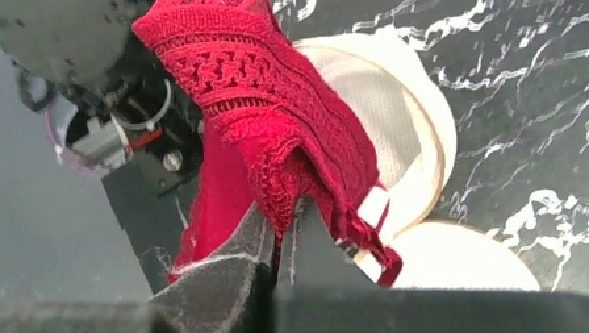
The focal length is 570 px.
- Camera-to-pixel x=320, y=199 range (cm)? Reply in plain English.
- That's 13.4 cm.
- Farther one, pixel x=266, y=29 or pixel x=425, y=55? Reply in plain English.
- The more distant is pixel x=425, y=55.
- Tell which is farther away: pixel x=421, y=59 or pixel x=267, y=174. Reply in plain English.
- Pixel x=421, y=59 is the more distant one.
- Estimate the distance between the camera and pixel x=146, y=90. Measure in cm. Reply in plain English.
- I'd say 54.4 cm.
